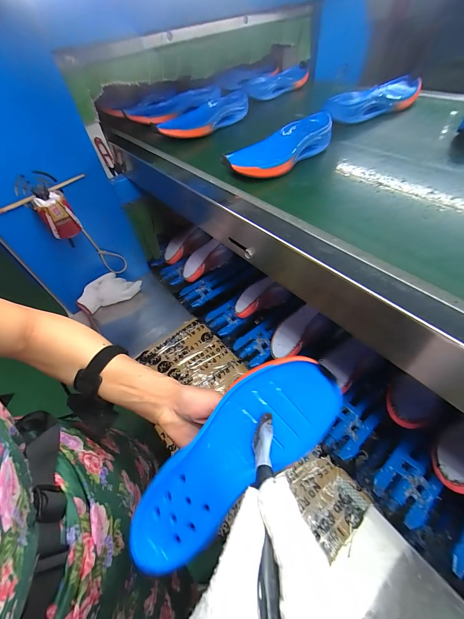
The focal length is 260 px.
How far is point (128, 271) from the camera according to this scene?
858 millimetres

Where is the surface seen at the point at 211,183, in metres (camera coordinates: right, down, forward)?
(-0.037, -0.223, 0.458)

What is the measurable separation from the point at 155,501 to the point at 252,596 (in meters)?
0.145

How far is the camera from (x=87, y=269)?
749mm

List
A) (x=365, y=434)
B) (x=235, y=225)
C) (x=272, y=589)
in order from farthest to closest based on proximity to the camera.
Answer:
(x=365, y=434) → (x=235, y=225) → (x=272, y=589)

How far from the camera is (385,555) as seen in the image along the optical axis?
414mm

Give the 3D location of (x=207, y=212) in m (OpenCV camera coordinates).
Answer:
(-0.043, -0.170, 0.453)

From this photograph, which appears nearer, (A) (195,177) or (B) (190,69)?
(A) (195,177)

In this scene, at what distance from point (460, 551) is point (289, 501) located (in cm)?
48.5

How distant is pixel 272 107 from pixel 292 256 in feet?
2.237

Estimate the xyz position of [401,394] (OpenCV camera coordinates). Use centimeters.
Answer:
(35.5, 17.7, 54.1)

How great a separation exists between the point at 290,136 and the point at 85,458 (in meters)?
0.620

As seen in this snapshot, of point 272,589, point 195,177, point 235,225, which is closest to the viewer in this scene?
point 272,589

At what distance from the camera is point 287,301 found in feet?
2.497

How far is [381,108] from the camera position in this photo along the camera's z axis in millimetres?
570

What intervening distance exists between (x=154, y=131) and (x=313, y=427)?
0.708 metres

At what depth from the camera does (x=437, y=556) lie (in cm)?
55.7

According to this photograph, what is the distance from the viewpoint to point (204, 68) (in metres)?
0.694

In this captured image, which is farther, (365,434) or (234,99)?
(234,99)

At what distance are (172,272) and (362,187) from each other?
2.192 ft

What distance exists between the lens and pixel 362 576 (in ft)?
1.333

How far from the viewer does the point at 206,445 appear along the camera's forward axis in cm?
27.4

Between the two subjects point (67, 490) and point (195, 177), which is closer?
point (67, 490)
